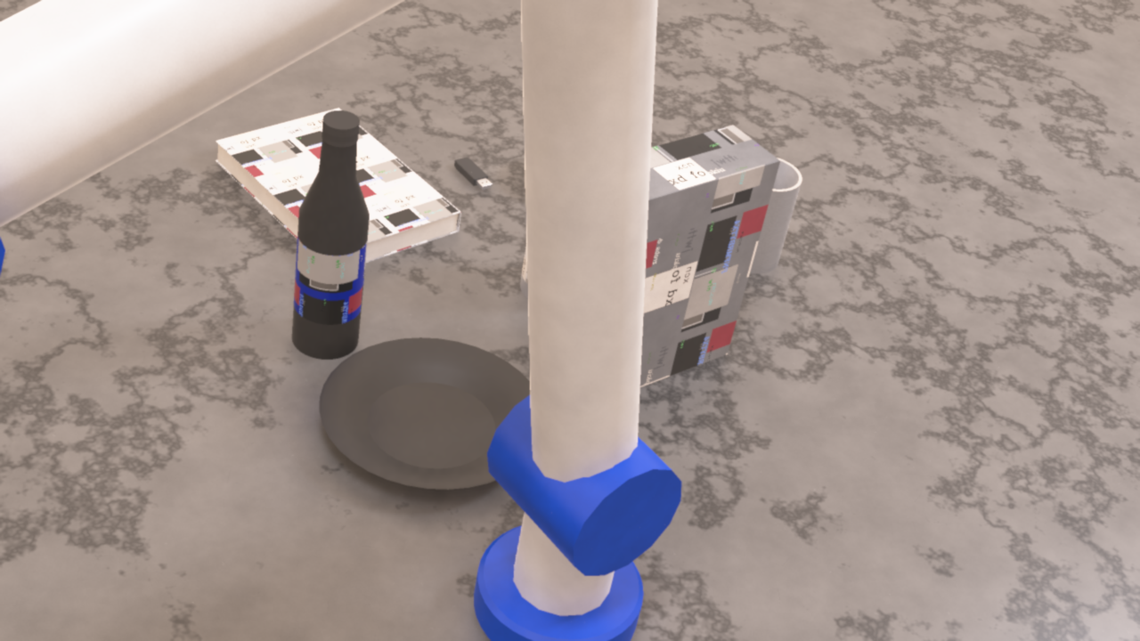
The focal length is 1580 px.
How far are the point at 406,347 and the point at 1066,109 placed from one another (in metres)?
1.026

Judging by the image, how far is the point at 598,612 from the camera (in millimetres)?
1177

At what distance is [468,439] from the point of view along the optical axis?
1.351m

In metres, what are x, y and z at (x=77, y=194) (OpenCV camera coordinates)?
(-0.482, -0.123, 1.549)

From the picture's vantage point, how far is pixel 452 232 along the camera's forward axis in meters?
1.592

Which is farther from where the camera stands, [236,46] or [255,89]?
[255,89]

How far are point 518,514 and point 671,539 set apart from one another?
0.127 m

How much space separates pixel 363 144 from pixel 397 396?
375mm

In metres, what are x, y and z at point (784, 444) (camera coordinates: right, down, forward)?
(0.191, 0.111, 1.414)

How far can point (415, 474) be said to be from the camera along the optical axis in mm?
1295

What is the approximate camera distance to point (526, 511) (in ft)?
3.681

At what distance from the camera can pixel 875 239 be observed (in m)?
1.703

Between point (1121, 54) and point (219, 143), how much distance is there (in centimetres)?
125.7

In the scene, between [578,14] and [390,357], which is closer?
[578,14]

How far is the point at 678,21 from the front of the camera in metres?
2.041

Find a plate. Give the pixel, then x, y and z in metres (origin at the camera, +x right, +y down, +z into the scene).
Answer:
(420, 409), at (-0.129, 0.078, 1.371)

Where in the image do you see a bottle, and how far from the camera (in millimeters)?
[331,247], 1336 millimeters

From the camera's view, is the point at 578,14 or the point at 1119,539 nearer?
the point at 578,14

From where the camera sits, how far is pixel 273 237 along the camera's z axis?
5.061 ft
